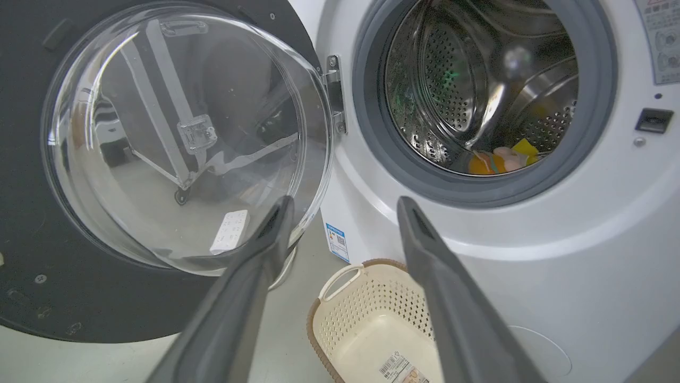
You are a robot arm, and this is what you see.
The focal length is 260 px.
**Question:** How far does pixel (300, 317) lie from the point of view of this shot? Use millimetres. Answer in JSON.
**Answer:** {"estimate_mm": 638}

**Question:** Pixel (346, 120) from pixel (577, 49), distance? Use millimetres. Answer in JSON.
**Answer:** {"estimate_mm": 342}

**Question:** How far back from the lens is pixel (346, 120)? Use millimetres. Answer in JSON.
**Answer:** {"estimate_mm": 502}

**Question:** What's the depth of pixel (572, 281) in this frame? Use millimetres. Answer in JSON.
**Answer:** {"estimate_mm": 322}

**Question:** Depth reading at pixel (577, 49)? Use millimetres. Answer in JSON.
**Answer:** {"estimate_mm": 237}

